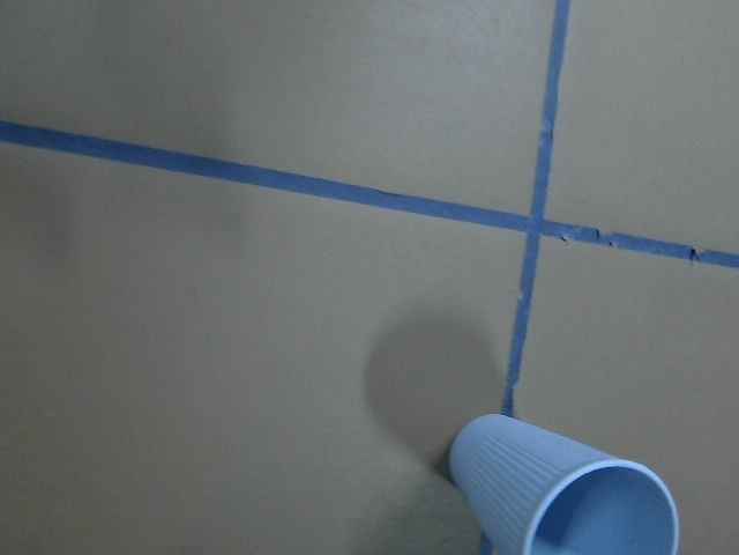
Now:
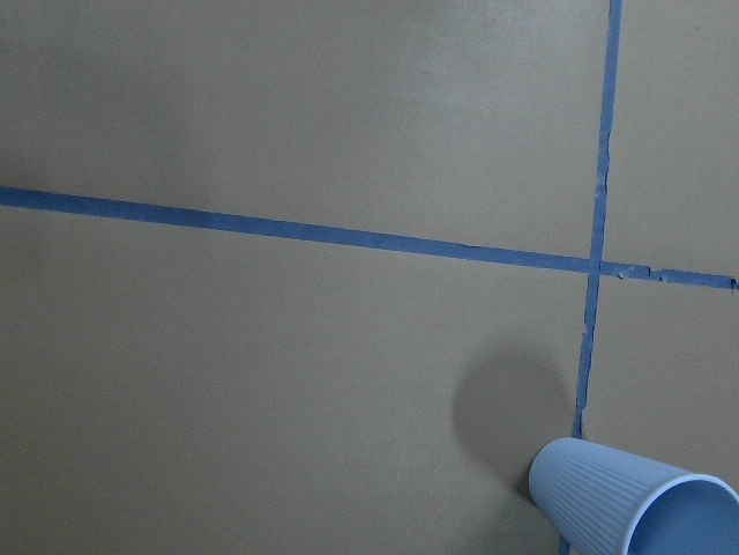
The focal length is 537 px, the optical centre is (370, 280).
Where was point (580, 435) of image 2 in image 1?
[509, 412]
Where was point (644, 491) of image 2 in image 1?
[556, 476]
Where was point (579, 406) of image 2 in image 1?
[510, 380]
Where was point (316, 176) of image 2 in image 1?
[208, 102]
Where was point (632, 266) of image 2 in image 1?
[578, 227]
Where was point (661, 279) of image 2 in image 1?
[610, 244]
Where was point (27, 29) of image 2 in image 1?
out of view
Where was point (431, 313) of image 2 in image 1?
[342, 269]
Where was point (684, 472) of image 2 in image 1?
[605, 456]
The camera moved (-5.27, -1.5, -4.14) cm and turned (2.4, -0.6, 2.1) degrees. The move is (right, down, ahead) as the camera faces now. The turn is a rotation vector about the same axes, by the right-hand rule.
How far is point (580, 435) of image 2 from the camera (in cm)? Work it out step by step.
Match in image 1: (509, 412)
Lens distortion: small
Corrected for the turn = (509, 412) rotated by (-2.4, 0.6, -2.1) degrees = (522, 431)
Shift in x = 522 − 580 = -58 px
Pixels from centre = 522 − 370 = 152 px
Depth = (focal length × move right − pixels from centre × move ahead) / shift = (537 × (-5.27) − 152 × (-4.14)) / (-58) = (-2829.99 − (-629.28)) / (-58) = -2200.71 / (-58) = 37.9 cm
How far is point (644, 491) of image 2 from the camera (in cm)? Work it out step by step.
Match in image 1: (556, 476)
Lens distortion: small
Corrected for the turn = (556, 476) rotated by (-2.4, 0.6, -2.1) degrees = (573, 495)
Shift in x = 573 − 644 = -71 px
Pixels from centre = 573 − 370 = 203 px
Depth = (focal length × move right − pixels from centre × move ahead) / shift = (537 × (-5.27) − 203 × (-4.14)) / (-71) = (-2829.99 − (-840.42)) / (-71) = -1989.57 / (-71) = 28.0 cm
